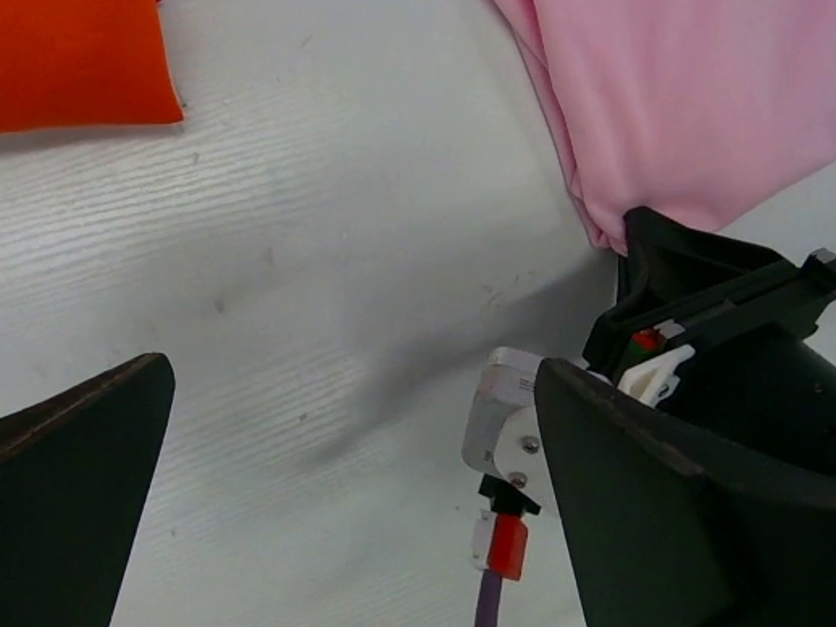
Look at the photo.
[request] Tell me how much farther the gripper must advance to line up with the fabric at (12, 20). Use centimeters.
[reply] It's 9.9 cm.
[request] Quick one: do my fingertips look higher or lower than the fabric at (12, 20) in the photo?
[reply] In the photo, the fingertips appear lower than the fabric at (12, 20).
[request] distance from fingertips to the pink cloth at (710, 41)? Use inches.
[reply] The pink cloth at (710, 41) is 11.1 in away.
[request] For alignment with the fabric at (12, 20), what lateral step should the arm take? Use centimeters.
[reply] It's 10.3 cm left.
